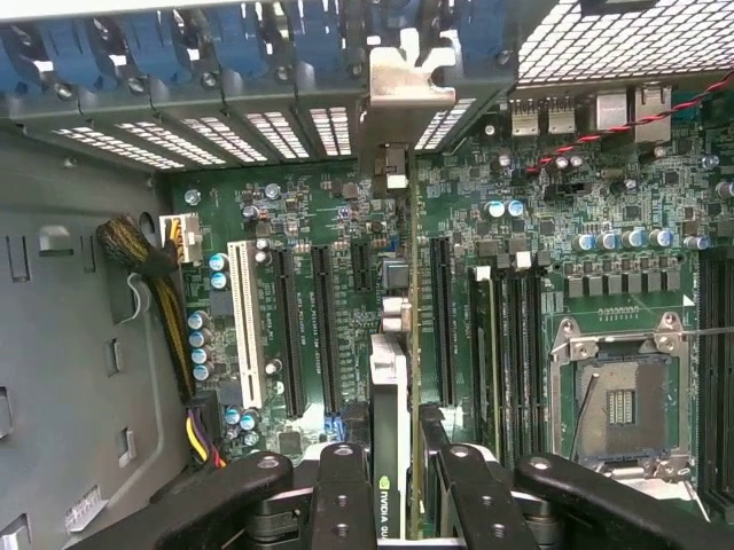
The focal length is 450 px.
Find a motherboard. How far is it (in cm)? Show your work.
Pixel: (567, 280)
Edge pixels: (186, 303), (718, 303)
Span in pixels = 718 - 186 = 532 px
Physical span: about 28.6 cm
Distance = focal length * physical span / span in pixels = 450 * 28.6 / 532 = 24.2 cm
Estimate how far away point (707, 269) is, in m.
0.24
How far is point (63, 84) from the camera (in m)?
0.12
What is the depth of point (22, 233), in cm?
13.9
